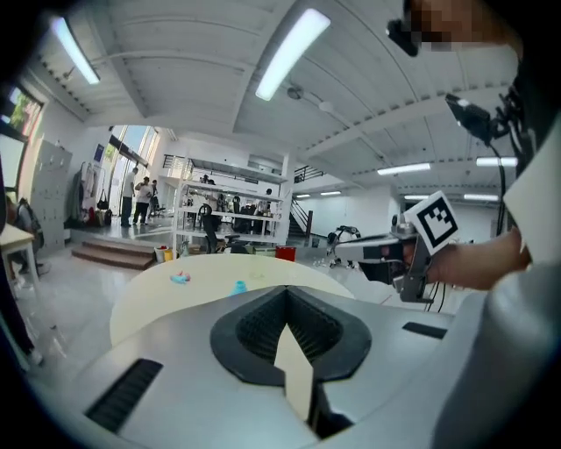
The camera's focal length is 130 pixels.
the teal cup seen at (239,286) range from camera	0.31 meters
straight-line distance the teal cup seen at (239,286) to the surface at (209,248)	1.58 meters
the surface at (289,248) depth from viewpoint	2.46 meters
